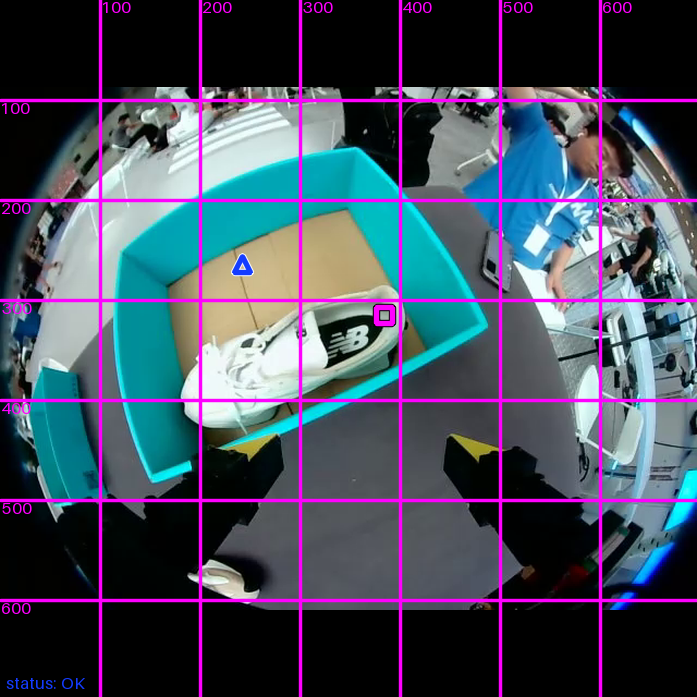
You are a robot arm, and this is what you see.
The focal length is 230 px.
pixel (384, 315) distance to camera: 10.6 inches
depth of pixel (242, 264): 12.1 inches
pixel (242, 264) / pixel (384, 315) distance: 9.4 inches
